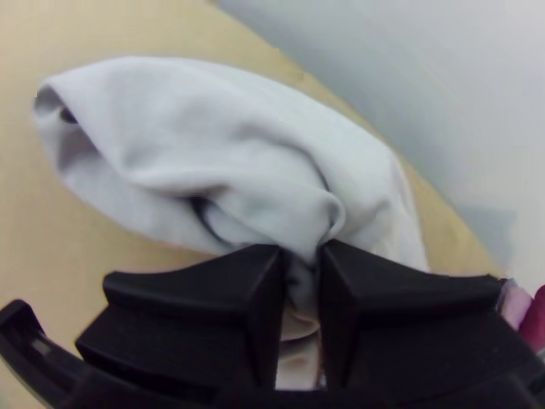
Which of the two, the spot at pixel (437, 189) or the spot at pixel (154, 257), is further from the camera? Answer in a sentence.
The spot at pixel (437, 189) sits farther back.
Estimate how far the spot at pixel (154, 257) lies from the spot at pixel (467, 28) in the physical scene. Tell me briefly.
Somewhere around 14.0 inches.
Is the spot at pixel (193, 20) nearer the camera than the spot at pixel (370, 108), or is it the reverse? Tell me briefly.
Going with the spot at pixel (193, 20).
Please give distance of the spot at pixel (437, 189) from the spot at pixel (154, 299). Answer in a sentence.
It comes to 17.6 inches.
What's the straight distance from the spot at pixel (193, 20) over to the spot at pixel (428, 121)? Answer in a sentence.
It's about 12.8 inches.
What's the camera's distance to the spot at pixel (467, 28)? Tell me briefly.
Maybe 6.4 inches.
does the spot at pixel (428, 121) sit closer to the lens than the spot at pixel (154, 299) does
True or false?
False.
